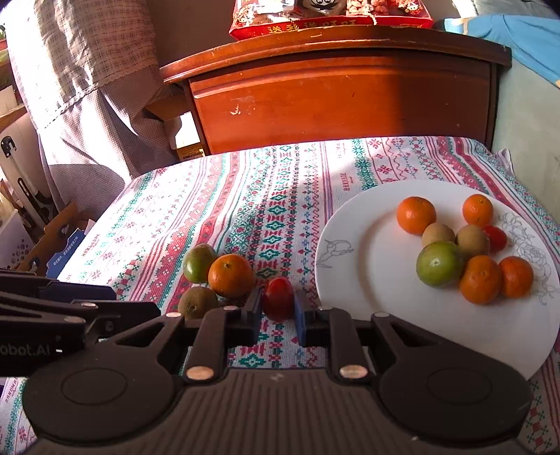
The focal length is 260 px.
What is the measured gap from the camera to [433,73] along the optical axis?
24.0 centimetres

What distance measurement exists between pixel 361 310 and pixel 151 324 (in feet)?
0.38

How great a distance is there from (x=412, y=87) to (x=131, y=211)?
0.41 meters

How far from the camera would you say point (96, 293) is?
14.5 centimetres

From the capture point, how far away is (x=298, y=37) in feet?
0.79

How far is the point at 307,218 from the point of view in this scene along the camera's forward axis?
0.24m

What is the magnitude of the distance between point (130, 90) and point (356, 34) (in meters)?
0.46

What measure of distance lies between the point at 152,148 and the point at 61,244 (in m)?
0.32

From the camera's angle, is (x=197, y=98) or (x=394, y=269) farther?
(x=197, y=98)

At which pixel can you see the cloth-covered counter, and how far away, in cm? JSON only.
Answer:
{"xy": [280, 195], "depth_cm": 26.1}

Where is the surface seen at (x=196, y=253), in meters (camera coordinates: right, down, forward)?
(-0.062, 0.014, 0.197)

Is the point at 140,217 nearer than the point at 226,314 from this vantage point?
No

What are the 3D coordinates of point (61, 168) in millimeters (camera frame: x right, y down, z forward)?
(-504, -157, 442)

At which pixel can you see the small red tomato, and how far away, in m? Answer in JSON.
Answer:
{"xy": [277, 297], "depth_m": 0.134}

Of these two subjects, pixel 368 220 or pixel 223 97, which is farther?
pixel 223 97

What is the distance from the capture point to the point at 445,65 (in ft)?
0.74

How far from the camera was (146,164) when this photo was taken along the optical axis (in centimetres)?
51.7

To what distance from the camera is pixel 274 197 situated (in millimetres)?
260

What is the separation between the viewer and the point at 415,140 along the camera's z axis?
0.30 meters

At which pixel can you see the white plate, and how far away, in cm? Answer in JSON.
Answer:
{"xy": [350, 280], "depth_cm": 16.5}
